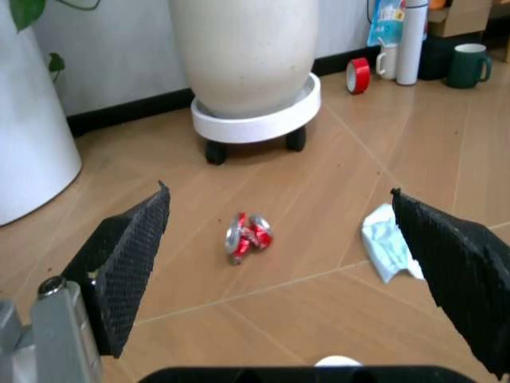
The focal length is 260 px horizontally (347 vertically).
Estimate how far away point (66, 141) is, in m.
0.777
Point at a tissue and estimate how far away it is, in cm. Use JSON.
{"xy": [388, 246], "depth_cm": 43.7}
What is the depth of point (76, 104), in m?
1.055
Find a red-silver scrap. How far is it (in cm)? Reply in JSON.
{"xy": [249, 235], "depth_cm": 45.6}
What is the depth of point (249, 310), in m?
0.412
